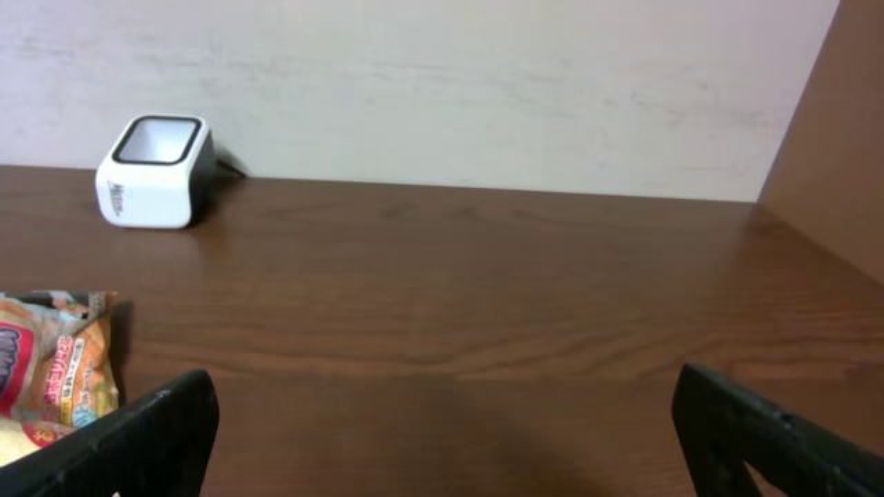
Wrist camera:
Operator: Say whether the arm needs to shift left or right to align with the orange-printed packet seen at (57,378).
Robot: My answer: left.
Operator: how much further does the gripper need to advance to be level with the orange-printed packet seen at (57,378)
Use cm.
Robot: 12.8 cm forward.
